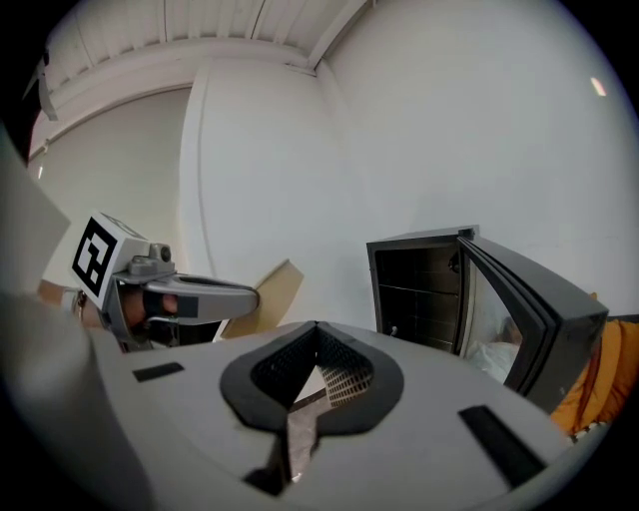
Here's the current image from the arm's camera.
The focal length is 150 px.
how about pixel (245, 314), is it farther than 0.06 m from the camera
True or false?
True.
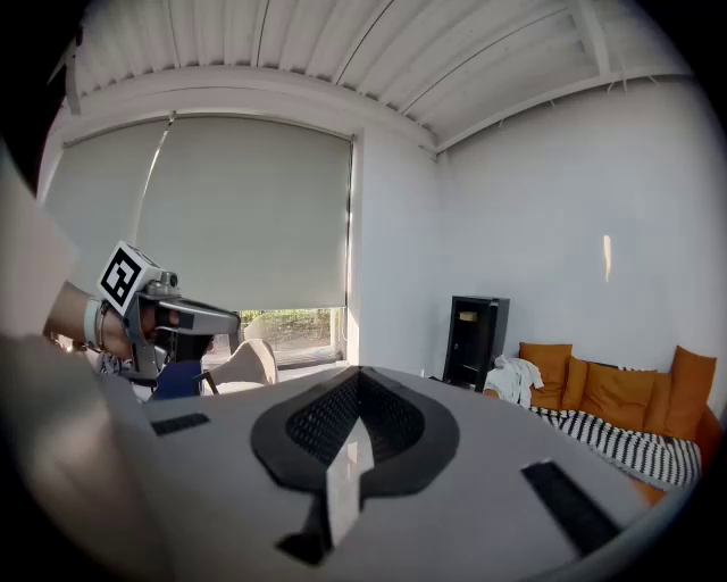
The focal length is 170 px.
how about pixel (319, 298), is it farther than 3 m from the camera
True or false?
False.
